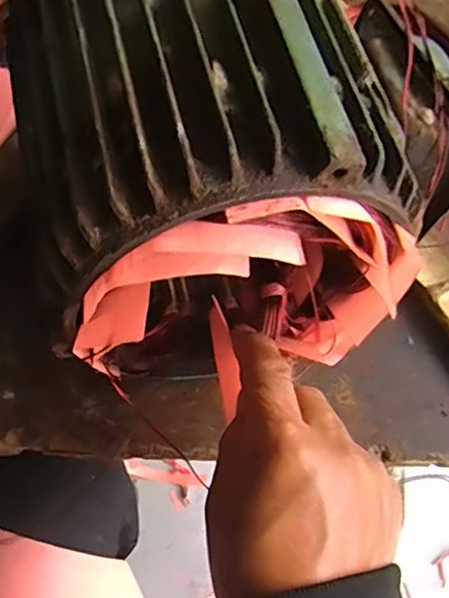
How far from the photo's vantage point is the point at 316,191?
211 millimetres

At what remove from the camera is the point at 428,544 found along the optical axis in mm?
891

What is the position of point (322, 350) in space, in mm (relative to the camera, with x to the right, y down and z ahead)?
(53, 32, 314)

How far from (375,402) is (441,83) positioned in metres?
0.181

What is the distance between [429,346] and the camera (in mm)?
378

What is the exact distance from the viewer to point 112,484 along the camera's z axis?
1.407 ft

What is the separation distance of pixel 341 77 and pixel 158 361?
169 mm

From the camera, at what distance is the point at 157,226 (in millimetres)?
205

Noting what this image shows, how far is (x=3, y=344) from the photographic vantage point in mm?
353

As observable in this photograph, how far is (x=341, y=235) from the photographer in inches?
9.05

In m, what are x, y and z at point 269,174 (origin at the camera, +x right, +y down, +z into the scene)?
(0.015, -0.041, 0.206)

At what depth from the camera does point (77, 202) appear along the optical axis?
21.8 cm

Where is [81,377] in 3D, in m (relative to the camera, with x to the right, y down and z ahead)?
(-0.093, 0.053, 0.352)

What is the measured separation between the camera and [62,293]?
0.235 m

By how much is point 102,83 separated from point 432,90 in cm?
18.0
